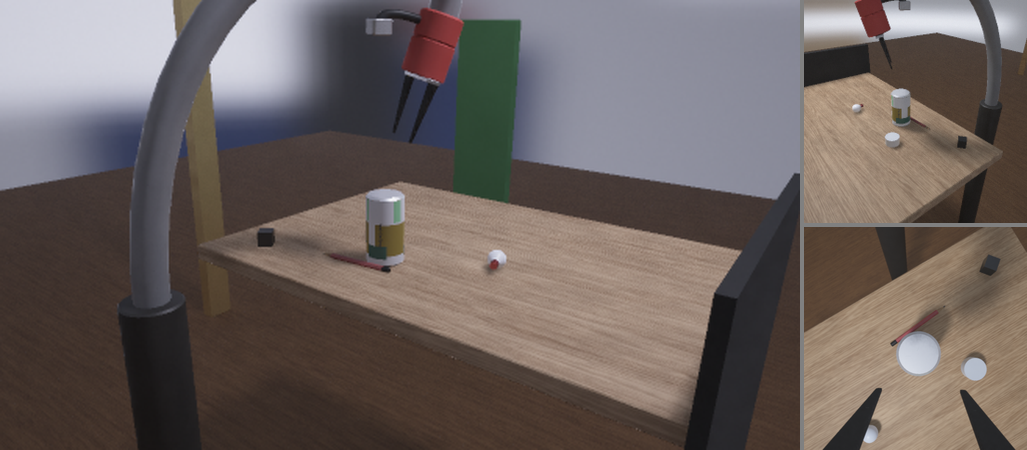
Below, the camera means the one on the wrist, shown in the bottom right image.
<question>Tell me which of the can at <918, 353> and the cap at <973, 368> is more distant from the lens.
[A] the cap
[B] the can</question>
<answer>[A] the cap</answer>
<question>What's the straight distance from the cap at <973, 368> over to pixel <838, 380>?
[A] 13.3 cm
[B] 28.2 cm
[C] 9.1 cm
[D] 19.4 cm</question>
<answer>[B] 28.2 cm</answer>
<question>Work out how far the pencil at <917, 326> is from the camera's viewpoint.
[A] 188.9 cm
[B] 109.4 cm
[C] 63.4 cm
[D] 36.7 cm</question>
<answer>[D] 36.7 cm</answer>
<question>Work out how far pixel <838, 380> is from the camera's viewpoint.
[A] 78.8 cm
[B] 36.9 cm
[C] 359.3 cm
[D] 168.3 cm</question>
<answer>[B] 36.9 cm</answer>
<question>The can at <918, 353> and the pencil at <917, 326>: distance?
[A] 20.4 cm
[B] 12.4 cm</question>
<answer>[B] 12.4 cm</answer>
<question>what is distance of the cube at <989, 265> to the camera
[A] 65.0 cm
[B] 35.5 cm</question>
<answer>[B] 35.5 cm</answer>
<question>Estimate the camera's range to the bulb at <871, 434>.
[A] 50.2 cm
[B] 33.8 cm</question>
<answer>[B] 33.8 cm</answer>
<question>Tell me the distance from the viewpoint to pixel <884, 366>.
[A] 59.3 cm
[B] 94.4 cm
[C] 37.2 cm
[D] 150.4 cm</question>
<answer>[C] 37.2 cm</answer>
